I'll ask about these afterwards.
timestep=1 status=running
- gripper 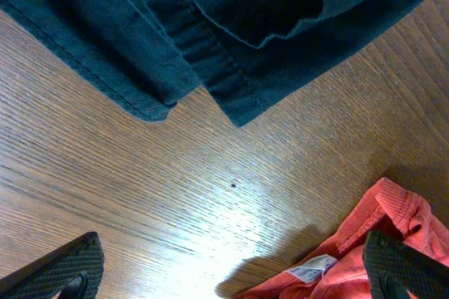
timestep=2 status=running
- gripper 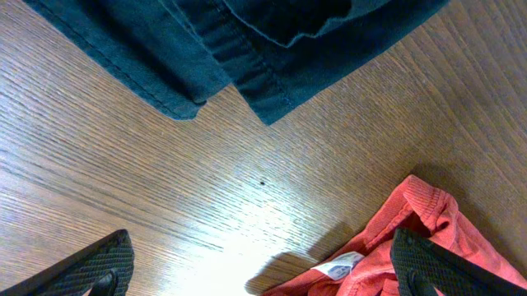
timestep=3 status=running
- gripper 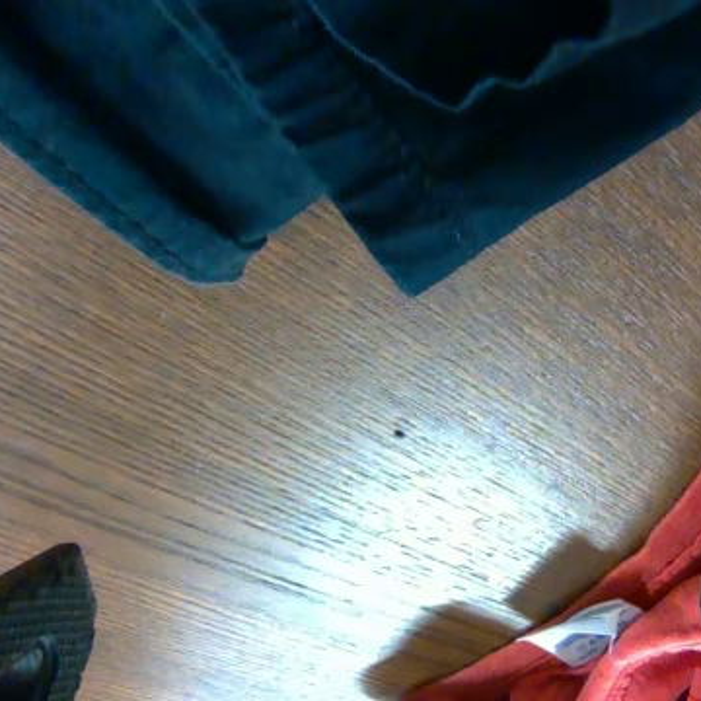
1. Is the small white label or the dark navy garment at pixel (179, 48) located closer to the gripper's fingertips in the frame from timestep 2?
the dark navy garment
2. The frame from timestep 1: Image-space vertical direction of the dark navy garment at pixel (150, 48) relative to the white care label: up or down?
up
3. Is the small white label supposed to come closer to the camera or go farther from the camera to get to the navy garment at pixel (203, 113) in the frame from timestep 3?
closer
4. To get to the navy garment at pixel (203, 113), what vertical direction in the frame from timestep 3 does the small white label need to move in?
up
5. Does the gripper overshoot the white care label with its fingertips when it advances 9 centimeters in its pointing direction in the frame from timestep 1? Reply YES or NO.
YES
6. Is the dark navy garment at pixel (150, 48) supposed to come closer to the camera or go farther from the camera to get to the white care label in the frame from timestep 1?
farther
